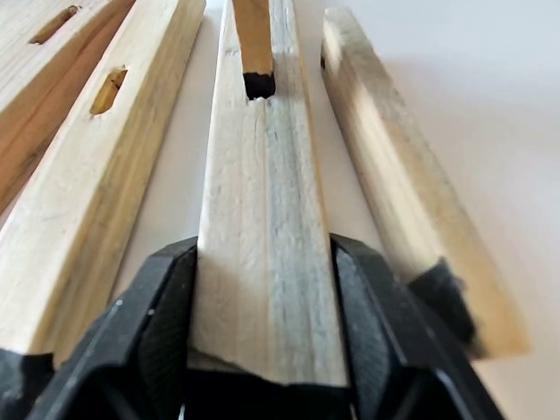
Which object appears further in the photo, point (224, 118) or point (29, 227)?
point (224, 118)

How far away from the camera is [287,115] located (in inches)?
3.95

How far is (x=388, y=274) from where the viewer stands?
0.068 metres

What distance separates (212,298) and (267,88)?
0.082m

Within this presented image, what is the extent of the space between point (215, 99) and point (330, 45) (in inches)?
2.35

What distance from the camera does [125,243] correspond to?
9.8 cm

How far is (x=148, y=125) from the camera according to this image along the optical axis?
0.115 metres

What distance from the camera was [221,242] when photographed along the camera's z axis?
7.7 centimetres

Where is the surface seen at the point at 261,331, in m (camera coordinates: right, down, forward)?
(-0.005, 0.030, 0.065)

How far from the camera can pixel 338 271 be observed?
77mm

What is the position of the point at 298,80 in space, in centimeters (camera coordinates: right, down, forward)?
(0.7, -5.0, 10.9)

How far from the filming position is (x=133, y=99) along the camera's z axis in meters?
0.105

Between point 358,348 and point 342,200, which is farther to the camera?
point 342,200

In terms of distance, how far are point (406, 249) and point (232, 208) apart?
54 millimetres

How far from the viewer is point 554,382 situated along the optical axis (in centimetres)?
6.8

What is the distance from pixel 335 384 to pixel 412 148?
7.0 cm

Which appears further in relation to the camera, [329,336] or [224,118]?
[224,118]
